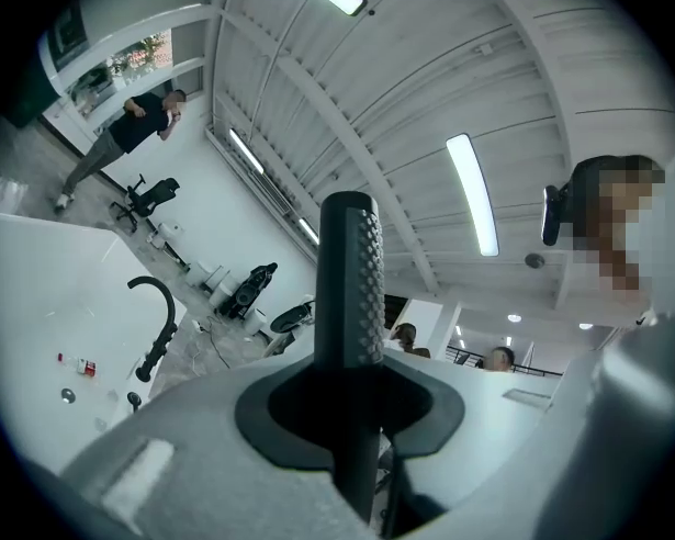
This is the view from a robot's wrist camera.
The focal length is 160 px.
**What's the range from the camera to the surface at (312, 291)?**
489.6 cm.

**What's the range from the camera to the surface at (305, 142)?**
216.6 cm.

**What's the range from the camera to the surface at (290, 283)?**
454.5 cm.

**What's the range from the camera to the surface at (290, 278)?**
453.7 cm.

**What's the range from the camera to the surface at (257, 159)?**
274.2 cm.

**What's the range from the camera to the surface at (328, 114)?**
141.2 cm.

